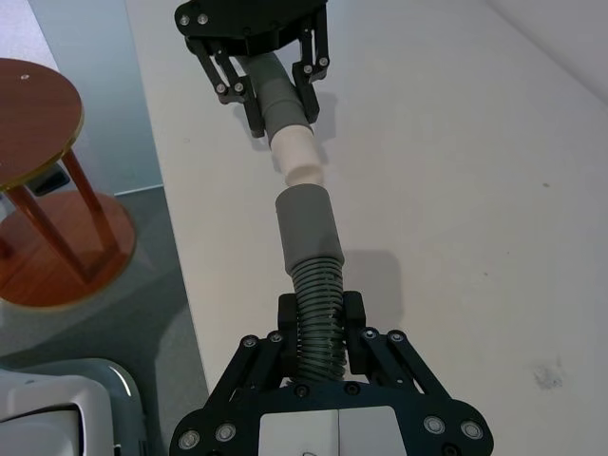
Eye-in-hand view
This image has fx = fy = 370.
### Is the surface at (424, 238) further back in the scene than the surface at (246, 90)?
Yes

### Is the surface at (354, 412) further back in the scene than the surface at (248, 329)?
No

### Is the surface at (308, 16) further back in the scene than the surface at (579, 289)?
No

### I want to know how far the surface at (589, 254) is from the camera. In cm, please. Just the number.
25.7

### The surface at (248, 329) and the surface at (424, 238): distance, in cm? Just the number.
13.4

